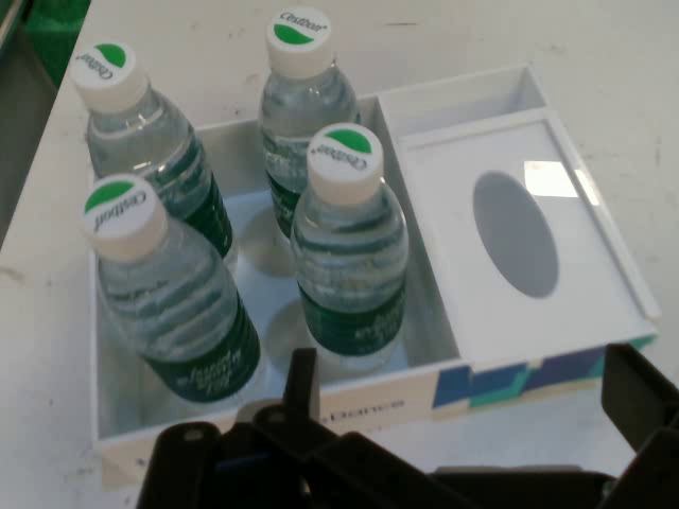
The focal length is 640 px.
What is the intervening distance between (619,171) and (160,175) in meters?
0.337

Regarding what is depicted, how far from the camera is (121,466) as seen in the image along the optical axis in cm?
35.1

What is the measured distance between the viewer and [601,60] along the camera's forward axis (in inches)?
21.38

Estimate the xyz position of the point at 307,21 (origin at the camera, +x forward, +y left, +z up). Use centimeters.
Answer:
(30.4, 1.6, 10.9)

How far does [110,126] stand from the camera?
314mm

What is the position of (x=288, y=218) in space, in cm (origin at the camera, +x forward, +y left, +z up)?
(40.1, 3.3, 2.2)

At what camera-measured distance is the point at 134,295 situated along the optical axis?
0.913 ft

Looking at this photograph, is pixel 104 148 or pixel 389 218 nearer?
pixel 389 218

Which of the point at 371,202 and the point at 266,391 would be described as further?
the point at 266,391

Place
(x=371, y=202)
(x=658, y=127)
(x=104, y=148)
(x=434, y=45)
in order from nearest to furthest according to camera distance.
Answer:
(x=371, y=202), (x=104, y=148), (x=658, y=127), (x=434, y=45)

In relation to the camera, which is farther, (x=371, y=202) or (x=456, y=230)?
(x=456, y=230)

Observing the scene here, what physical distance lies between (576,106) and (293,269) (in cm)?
26.6

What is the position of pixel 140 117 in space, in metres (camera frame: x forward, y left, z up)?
(0.315, 0.097, 0.067)

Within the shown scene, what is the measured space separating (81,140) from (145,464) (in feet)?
0.974

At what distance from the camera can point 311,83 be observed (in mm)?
315

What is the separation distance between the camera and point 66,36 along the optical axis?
769 millimetres

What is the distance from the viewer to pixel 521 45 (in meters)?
0.558

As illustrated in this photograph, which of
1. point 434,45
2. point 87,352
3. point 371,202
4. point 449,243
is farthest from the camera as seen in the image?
point 434,45

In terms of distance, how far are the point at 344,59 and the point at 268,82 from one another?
0.252 metres

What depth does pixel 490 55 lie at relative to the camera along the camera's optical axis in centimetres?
55.4

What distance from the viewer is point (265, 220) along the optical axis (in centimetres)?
47.9

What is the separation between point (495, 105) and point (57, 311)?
34.2 cm

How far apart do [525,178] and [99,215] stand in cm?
25.2
